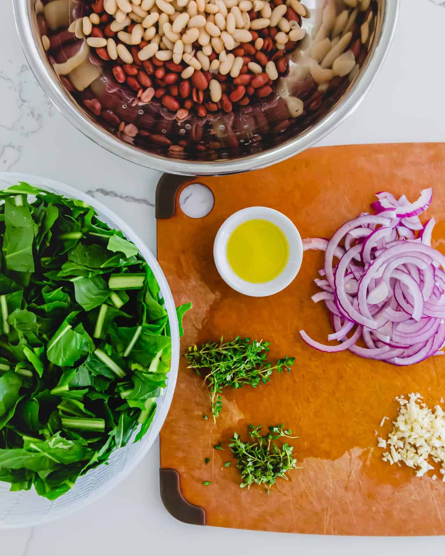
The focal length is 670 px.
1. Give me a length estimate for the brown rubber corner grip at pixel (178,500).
4.8 centimeters
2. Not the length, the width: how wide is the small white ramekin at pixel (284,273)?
6.5 centimeters
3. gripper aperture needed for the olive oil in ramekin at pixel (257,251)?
4.7 centimeters
